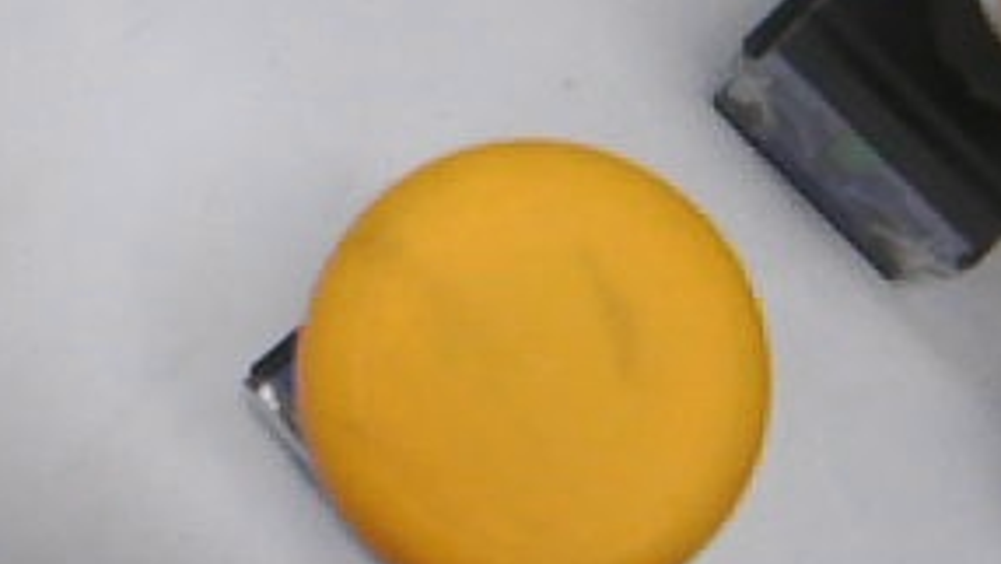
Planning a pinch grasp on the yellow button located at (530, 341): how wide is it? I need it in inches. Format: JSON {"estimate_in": 1.5}
